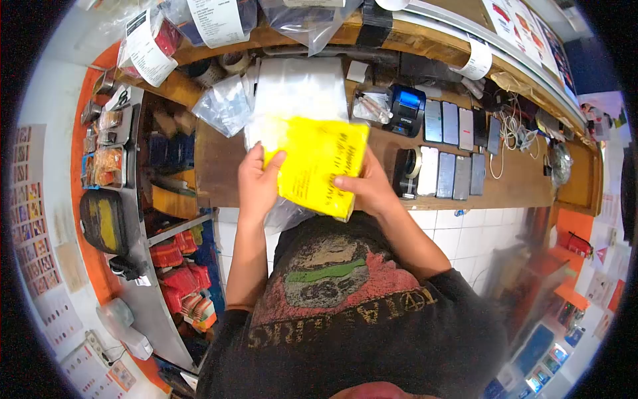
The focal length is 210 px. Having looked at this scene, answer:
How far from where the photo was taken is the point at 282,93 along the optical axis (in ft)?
1.87

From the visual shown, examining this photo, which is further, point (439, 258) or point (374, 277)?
point (439, 258)

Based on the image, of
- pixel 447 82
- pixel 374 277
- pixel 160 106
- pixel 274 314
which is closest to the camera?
pixel 274 314

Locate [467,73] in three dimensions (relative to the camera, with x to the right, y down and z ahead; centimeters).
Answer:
(27.0, -22.9, 26.3)

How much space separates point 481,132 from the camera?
0.61 meters

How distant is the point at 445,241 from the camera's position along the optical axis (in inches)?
61.50

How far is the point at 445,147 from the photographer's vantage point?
0.63 m

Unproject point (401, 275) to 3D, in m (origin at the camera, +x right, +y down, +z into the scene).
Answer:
(0.106, 0.111, 0.252)

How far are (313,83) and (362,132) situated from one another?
0.39 m

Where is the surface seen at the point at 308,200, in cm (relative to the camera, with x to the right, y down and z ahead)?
(-2.6, 1.0, 32.5)

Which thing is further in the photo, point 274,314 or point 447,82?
point 447,82

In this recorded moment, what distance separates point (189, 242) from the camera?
4.281 feet

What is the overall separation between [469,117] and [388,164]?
0.41 metres

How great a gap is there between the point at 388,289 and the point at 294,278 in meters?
0.14

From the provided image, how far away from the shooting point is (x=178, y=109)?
1026 mm

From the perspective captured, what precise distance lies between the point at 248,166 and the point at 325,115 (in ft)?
1.24

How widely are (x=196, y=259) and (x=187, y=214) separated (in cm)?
42.6

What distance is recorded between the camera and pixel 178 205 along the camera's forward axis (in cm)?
117.8

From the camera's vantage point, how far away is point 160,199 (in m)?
1.11

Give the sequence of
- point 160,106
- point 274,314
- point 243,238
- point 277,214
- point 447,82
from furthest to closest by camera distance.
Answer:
point 160,106, point 447,82, point 277,214, point 243,238, point 274,314

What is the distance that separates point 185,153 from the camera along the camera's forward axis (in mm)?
1168

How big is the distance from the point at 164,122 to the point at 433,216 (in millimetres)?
2110

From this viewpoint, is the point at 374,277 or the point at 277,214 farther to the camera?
the point at 277,214
